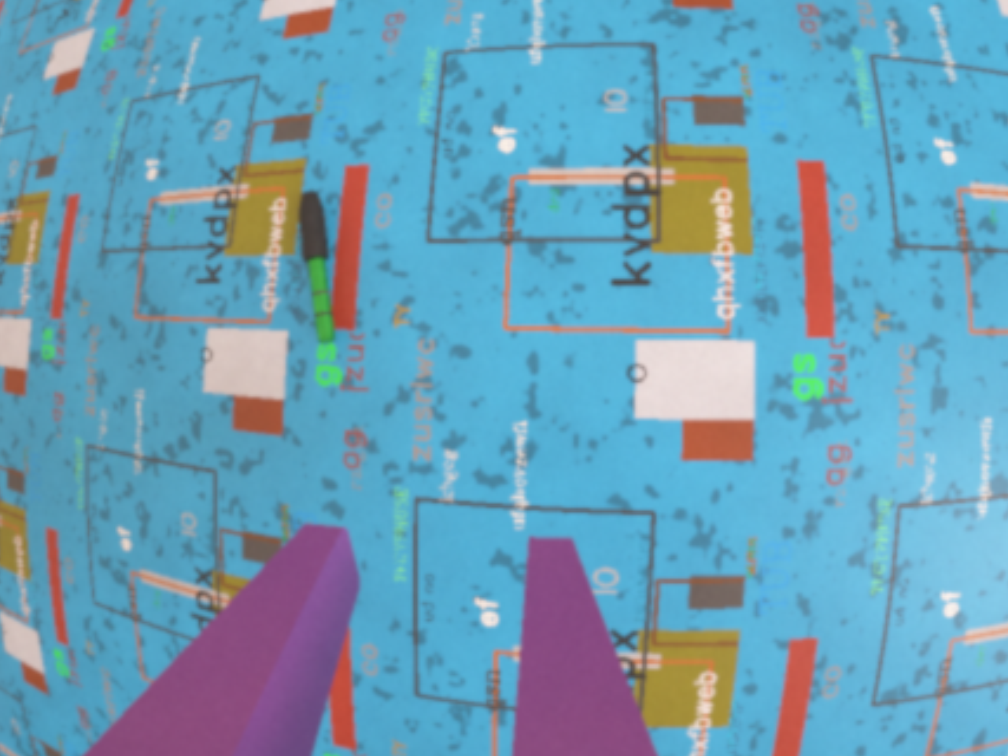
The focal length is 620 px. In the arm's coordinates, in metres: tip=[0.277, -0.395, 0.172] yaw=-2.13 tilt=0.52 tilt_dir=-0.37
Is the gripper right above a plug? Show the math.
Plug: at (317, 261)
Spot straight below the gripper: (519, 491)
Offset right in the image ≈ -0.071 m
Offset up in the image ≈ 0.075 m
Image right, in the arm's axes = (cos(yaw), sin(yaw)) = (cos(-2.13), sin(-2.13)) = (-0.531, -0.848)
Image up, in the arm's axes = (-sin(yaw), cos(yaw)) = (0.848, -0.531)
Move = offset right * image right + offset up * image up = -0.071 * (-0.531, -0.848) + 0.075 * (0.848, -0.531) = (0.101, 0.020) m
New position = tip + move = (0.277, -0.395) + (0.101, 0.020) = (0.378, -0.375) m
Length of the move = sqrt(0.101^2 + 0.020^2) = 0.103 m
Lined up (within 0.02 m)? 0.103 >= 0.02, so no
